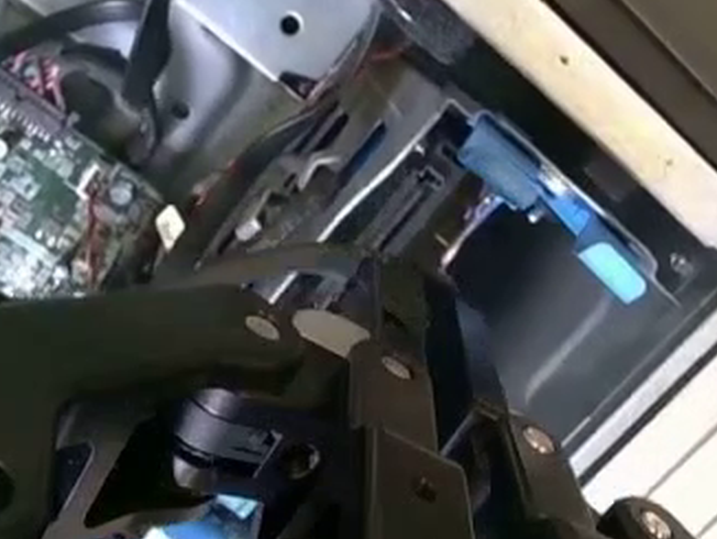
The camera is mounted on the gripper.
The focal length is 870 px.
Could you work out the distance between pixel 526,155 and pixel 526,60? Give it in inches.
1.0 inches
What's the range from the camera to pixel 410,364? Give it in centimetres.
11.9 centimetres
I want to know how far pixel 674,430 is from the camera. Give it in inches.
14.8 inches
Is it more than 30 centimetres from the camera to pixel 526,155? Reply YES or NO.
NO
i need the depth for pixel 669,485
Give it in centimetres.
38.6 centimetres
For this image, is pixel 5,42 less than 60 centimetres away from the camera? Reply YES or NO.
YES
